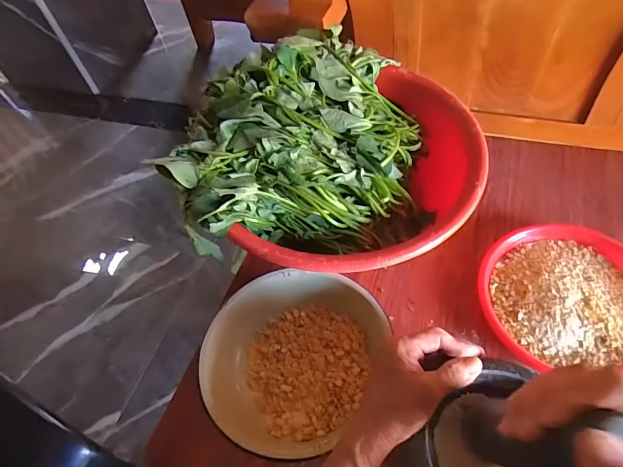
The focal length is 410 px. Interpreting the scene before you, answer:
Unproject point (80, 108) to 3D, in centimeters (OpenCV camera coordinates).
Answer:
(-75.9, -41.3, 141.8)

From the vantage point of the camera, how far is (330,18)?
661mm

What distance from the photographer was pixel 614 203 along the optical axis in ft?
1.763

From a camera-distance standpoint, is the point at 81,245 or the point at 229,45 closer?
the point at 81,245

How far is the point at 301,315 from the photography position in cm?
48.2

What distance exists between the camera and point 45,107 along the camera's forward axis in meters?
1.417

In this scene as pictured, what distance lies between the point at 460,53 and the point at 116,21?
1.350 metres

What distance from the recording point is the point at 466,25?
0.707m

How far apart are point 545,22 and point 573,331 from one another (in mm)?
529

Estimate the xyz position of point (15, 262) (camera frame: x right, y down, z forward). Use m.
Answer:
(-0.715, 0.071, 1.055)

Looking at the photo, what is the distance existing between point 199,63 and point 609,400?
5.695 ft

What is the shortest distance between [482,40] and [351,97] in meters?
0.373

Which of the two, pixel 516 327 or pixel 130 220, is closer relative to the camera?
pixel 516 327

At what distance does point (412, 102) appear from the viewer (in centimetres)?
57.5

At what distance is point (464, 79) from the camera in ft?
2.613

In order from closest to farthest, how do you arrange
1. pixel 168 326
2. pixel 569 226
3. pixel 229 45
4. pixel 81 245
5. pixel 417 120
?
pixel 569 226 → pixel 417 120 → pixel 168 326 → pixel 81 245 → pixel 229 45

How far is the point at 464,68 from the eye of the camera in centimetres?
77.8

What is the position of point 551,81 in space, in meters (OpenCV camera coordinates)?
(0.476, -0.300, 0.779)

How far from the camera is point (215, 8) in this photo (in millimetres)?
1613

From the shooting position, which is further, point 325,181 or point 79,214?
point 79,214

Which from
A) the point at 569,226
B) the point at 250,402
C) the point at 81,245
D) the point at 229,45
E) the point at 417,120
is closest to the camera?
the point at 250,402

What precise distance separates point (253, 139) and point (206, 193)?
7.9 cm

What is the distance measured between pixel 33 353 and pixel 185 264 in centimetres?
35.9
